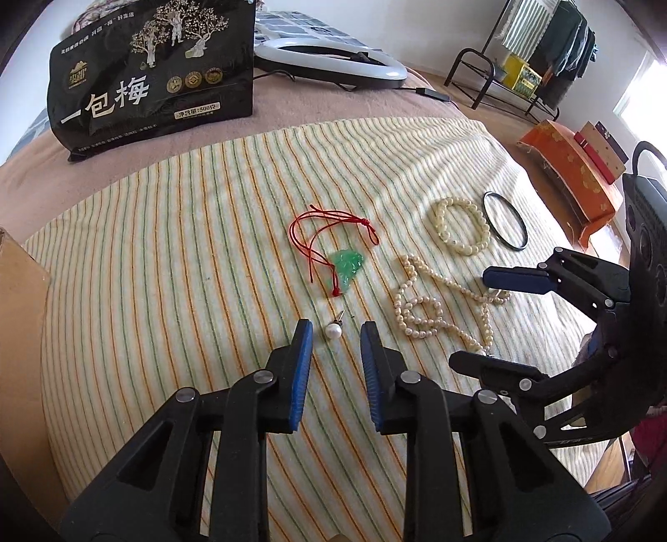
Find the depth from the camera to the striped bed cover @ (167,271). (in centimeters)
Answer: 13.1 cm.
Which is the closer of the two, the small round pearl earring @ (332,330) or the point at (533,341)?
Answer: The small round pearl earring @ (332,330).
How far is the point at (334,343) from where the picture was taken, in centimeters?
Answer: 13.4 cm.
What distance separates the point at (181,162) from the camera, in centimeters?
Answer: 17.0 cm.
